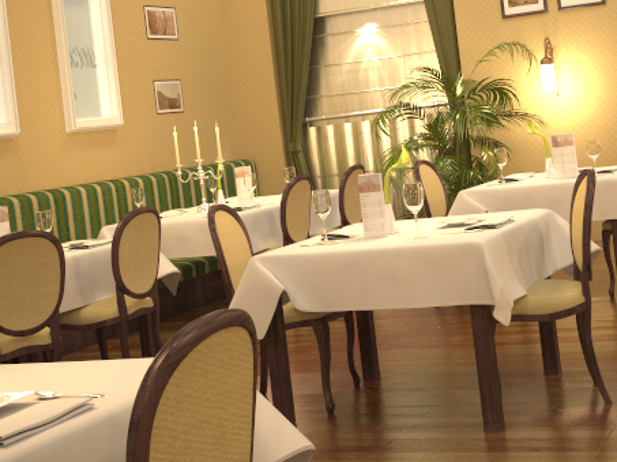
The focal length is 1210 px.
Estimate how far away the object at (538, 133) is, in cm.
787.0
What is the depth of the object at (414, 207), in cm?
498.3
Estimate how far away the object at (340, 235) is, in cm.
545.3
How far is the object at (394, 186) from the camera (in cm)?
534.6
